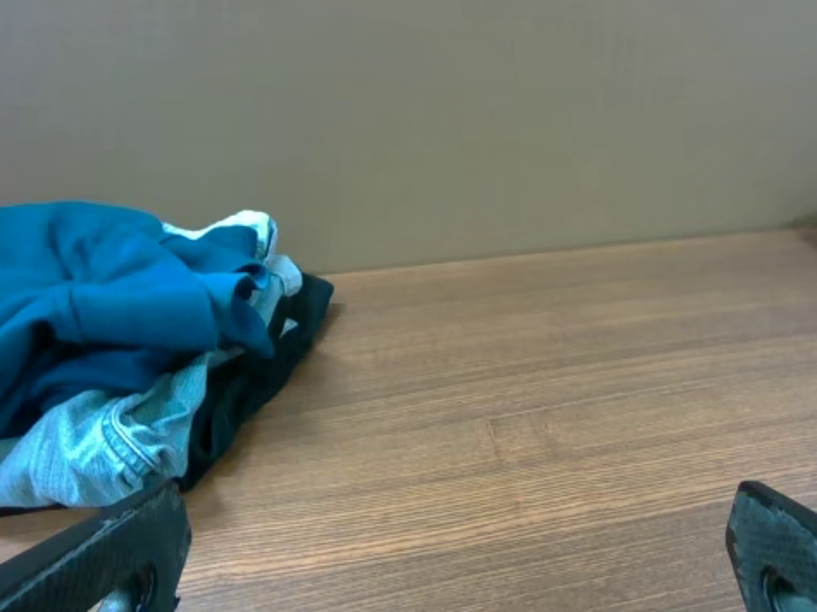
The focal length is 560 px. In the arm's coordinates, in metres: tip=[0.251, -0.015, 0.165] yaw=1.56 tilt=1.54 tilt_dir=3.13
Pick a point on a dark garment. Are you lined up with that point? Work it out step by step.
Dark garment: pixel (249, 378)
Where the gripper would land if it went straight down: below the picture
Gap right in the picture ~ -0.159 m
Gap up in the picture ~ 0.265 m
Picture right, in the arm's axes = (cos(yaw), sin(yaw)) = (cos(1.56), sin(1.56)) = (0.011, 1.000)
Picture up, in the arm's axes = (-sin(yaw), cos(yaw)) = (-1.000, 0.011)
Move = gap right * picture right + gap up * picture up = -0.159 * (0.011, 1.000) + 0.265 * (-1.000, 0.011) = (-0.267, -0.156) m
Target = tip + move = (0.251, -0.015) + (-0.267, -0.156) = (-0.016, -0.171) m
Distance to move = sqrt((-0.267)**2 + (-0.156)**2) = 0.309 m
Lined up (within 0.02 m)? 0.309 >= 0.02, so no
